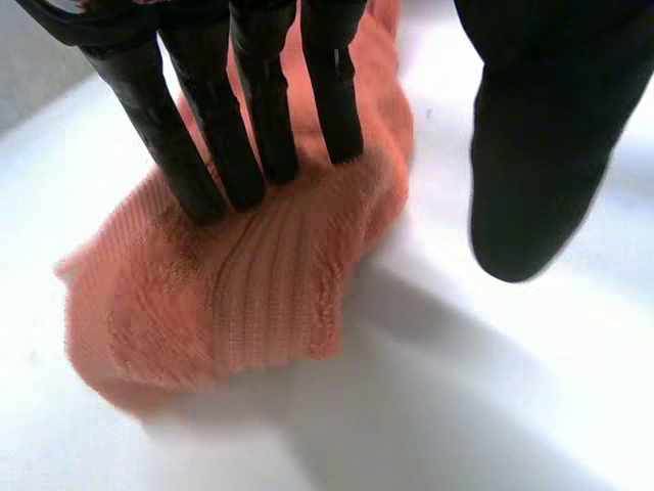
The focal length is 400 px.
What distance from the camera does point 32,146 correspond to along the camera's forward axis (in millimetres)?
559

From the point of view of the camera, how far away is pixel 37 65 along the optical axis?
637 millimetres

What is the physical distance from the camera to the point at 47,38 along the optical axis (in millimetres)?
634

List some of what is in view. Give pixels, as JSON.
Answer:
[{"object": "towel", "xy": [226, 297]}]

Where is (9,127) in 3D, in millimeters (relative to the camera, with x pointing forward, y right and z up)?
(643, -515, 197)

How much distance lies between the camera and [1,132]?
64.1 cm

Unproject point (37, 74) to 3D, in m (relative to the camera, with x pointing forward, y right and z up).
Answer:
(0.641, -0.469, 0.282)

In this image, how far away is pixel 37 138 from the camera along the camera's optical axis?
57.4 centimetres

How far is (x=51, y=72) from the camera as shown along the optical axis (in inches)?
25.65

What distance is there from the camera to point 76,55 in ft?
2.18

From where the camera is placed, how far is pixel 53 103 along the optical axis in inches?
26.13
